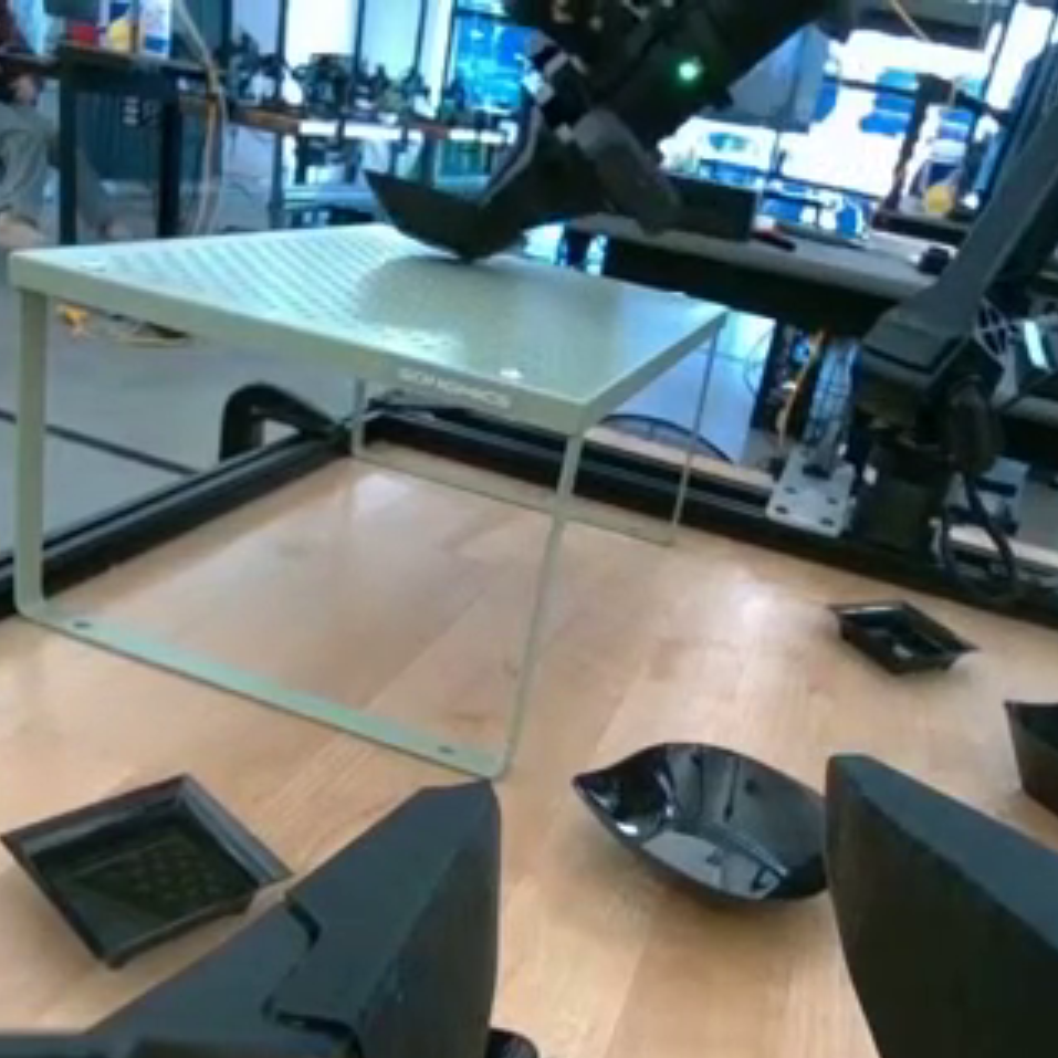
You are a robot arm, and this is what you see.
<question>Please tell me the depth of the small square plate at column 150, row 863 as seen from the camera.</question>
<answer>Roughly 326 mm from the viewpoint.</answer>
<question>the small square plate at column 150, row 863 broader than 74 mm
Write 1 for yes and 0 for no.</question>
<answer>0</answer>
